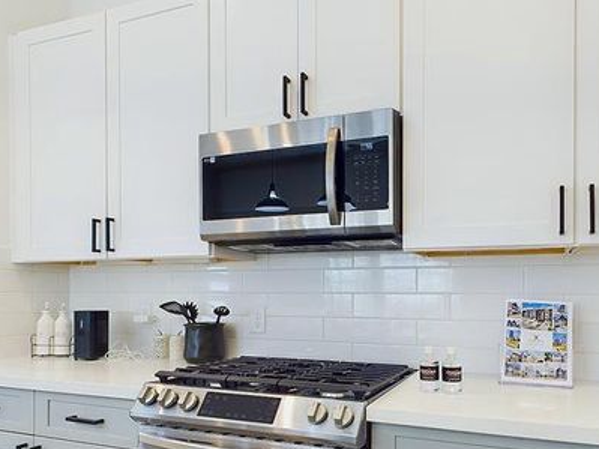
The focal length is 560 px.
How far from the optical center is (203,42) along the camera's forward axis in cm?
233

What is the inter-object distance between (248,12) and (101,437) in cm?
165

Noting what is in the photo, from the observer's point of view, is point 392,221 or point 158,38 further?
point 158,38

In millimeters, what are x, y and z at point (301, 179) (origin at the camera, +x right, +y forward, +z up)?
(15, 2021, 153)

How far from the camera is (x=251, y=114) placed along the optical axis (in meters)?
2.19

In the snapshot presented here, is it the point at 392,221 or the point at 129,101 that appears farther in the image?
the point at 129,101

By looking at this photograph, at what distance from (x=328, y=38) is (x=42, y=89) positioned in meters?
1.48

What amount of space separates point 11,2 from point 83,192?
3.56 feet

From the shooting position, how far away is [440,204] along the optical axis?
1832 mm

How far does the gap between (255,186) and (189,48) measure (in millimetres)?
675

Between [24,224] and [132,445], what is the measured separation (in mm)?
1372

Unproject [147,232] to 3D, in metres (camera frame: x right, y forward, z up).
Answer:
(-0.63, 2.43, -0.04)

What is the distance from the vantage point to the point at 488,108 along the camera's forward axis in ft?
5.84

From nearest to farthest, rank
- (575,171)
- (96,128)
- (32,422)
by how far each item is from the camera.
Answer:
(575,171) < (32,422) < (96,128)

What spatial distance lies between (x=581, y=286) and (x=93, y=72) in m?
2.22

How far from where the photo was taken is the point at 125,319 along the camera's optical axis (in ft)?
9.39

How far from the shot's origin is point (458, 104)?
1.83 meters

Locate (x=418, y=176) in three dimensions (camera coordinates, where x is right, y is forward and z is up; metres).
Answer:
(0.41, 1.88, 0.16)

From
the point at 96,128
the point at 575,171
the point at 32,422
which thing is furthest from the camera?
the point at 96,128

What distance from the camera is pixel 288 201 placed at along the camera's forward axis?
2.03 metres

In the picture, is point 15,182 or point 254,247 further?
point 15,182

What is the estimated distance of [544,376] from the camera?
1774mm

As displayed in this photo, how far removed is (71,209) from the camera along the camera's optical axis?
2.65 m
